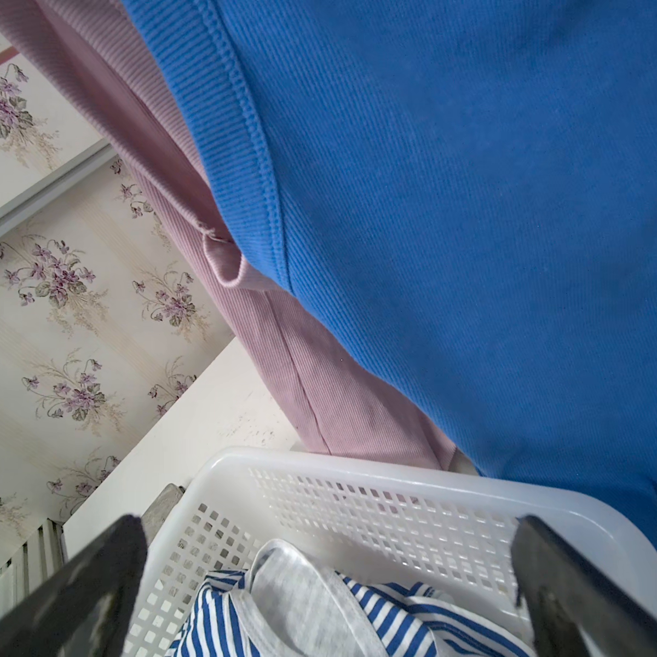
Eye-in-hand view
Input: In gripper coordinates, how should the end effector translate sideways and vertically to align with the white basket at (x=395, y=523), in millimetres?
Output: Right by 51 millimeters, then down by 157 millimeters.
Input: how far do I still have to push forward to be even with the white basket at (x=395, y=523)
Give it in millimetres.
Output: About 122 millimeters.
